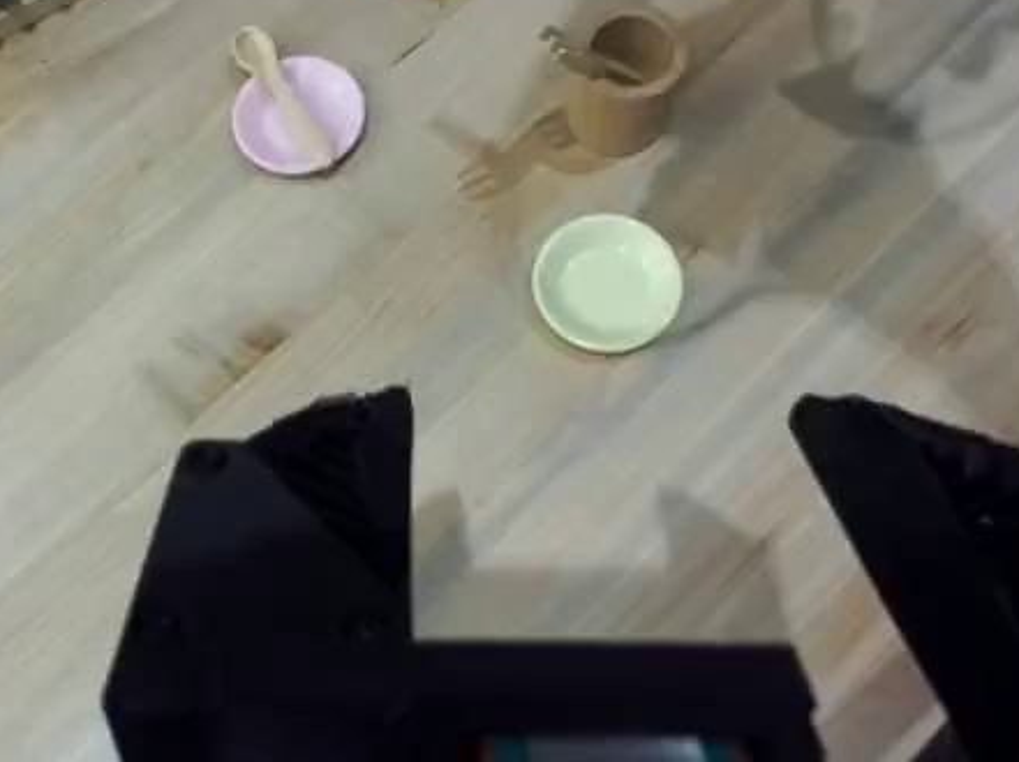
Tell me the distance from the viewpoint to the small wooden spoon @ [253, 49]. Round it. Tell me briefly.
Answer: From the viewpoint of this photo, the small wooden spoon @ [253, 49] is 51cm away.
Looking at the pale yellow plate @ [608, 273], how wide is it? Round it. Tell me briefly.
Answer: A grasp on the pale yellow plate @ [608, 273] requires a jaw opening of about 8cm.
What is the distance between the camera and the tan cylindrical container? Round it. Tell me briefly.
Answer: The tan cylindrical container is at a depth of 44cm.
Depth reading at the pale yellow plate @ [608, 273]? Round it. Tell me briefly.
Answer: The z-distance from the camera to the pale yellow plate @ [608, 273] is 46cm.
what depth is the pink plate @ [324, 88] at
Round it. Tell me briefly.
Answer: The pink plate @ [324, 88] sits 51cm from the camera.
